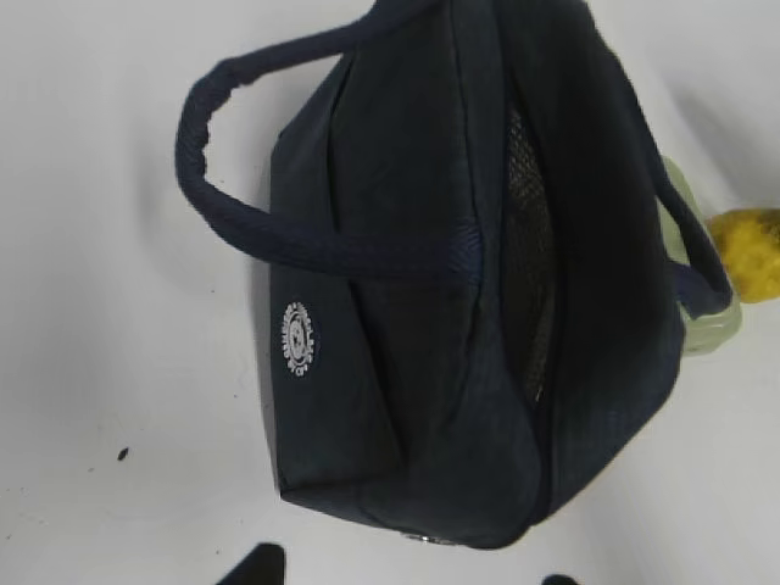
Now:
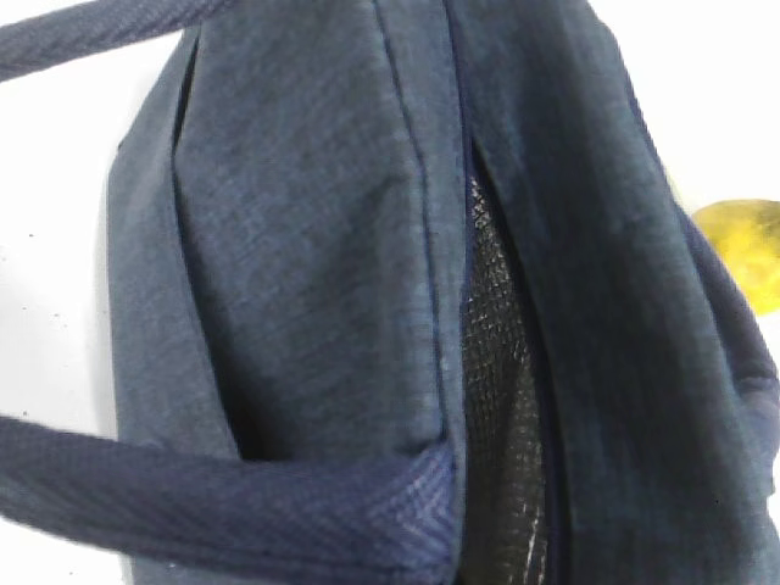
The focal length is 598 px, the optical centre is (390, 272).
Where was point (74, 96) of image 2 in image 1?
[225, 41]
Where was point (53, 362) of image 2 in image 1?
[192, 228]
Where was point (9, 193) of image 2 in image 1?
[173, 103]
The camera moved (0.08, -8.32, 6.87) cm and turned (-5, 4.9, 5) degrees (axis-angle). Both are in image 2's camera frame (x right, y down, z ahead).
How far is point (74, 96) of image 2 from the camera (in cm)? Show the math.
Same point in image 1: (225, 41)
Lens distortion: small
Without the rotation = (225, 41) rotated by (5, -4.9, -5) degrees = (137, -10)
Parallax in y = -10 - 96 = -106 px
Pixels from centre = -10 - 272 = -282 px
Depth = (focal length * move down - pixels from centre * move ahead) / parallax = (598 * (-8.32) - (-282) * 6.87) / (-106) = (-4975.36 - (-1937.34)) / (-106) = -3038.02 / (-106) = 28.7 cm
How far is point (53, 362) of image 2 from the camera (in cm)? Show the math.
Same point in image 1: (192, 228)
Lens distortion: small
Without the rotation = (192, 228) rotated by (5, -4.9, -5) degrees = (126, 193)
Parallax in y = 193 - 362 = -169 px
Pixels from centre = 193 - 272 = -79 px
Depth = (focal length * move down - pixels from centre * move ahead) / parallax = (598 * (-8.32) - (-79) * 6.87) / (-169) = (-4975.36 - (-542.73)) / (-169) = -4432.63 / (-169) = 26.2 cm
